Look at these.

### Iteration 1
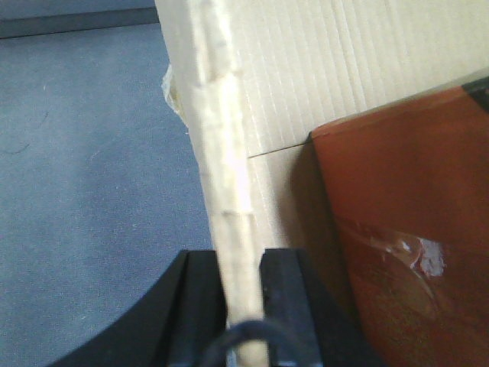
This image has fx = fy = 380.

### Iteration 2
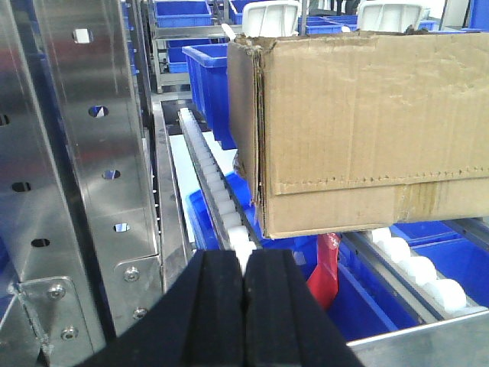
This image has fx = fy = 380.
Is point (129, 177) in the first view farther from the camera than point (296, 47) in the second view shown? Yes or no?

Yes.

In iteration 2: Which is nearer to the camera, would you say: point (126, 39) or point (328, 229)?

Point (126, 39).

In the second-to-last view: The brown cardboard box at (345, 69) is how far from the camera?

26.5 cm.

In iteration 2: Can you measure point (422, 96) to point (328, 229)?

15.5 cm.

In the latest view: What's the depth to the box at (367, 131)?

35.4 cm.

